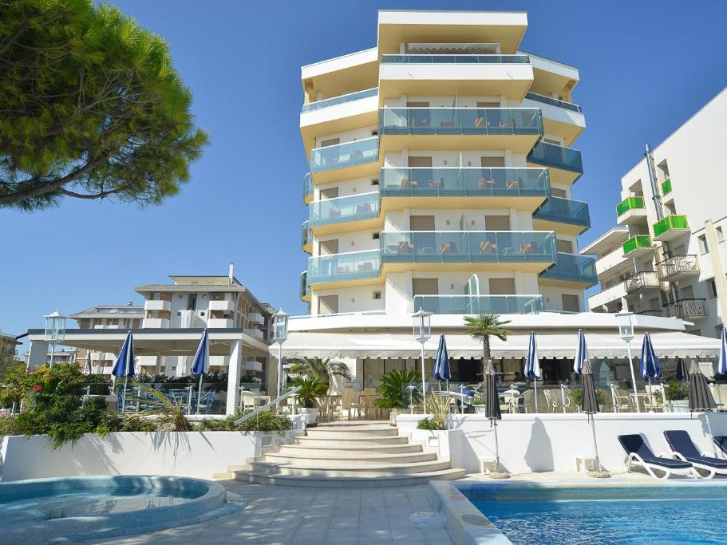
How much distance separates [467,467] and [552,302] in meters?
17.1

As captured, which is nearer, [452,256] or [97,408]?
[97,408]

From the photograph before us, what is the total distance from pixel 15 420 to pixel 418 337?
12.5 metres

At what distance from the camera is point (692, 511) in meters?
9.89

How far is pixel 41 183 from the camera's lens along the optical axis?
10606 millimetres

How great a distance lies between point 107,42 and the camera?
9.30 meters

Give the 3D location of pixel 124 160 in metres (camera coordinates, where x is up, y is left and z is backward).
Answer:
(2.61, 5.56, -11.10)

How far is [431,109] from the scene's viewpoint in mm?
26928

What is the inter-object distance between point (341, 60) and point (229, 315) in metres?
41.8

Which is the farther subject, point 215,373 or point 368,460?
point 215,373

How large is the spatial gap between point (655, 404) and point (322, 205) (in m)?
19.3

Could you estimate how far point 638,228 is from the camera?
132ft

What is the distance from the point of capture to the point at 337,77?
31.6 metres

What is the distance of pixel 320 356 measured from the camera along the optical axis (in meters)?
17.7

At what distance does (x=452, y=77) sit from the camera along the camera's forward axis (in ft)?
90.4

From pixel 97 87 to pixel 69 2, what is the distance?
5.30ft

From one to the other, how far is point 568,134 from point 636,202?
477 inches

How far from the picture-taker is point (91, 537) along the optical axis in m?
7.39

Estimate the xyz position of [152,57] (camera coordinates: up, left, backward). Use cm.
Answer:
(450, 443, -998)

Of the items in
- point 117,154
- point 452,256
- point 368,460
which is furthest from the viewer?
point 452,256

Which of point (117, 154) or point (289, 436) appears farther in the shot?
point (289, 436)

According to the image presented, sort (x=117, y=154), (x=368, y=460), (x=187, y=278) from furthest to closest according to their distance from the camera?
(x=187, y=278) > (x=368, y=460) > (x=117, y=154)

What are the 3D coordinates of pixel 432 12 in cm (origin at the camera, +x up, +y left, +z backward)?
(1571, -415, -2863)
